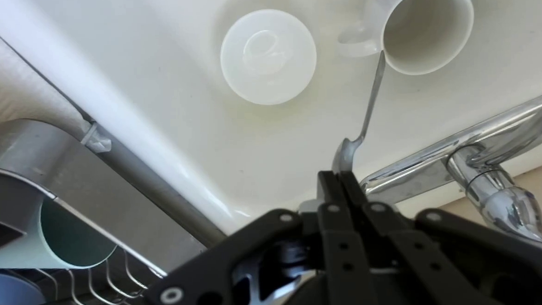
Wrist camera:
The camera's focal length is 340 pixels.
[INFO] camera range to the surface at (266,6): 48 cm
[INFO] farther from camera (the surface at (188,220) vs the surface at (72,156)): the surface at (188,220)
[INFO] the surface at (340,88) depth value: 53 cm
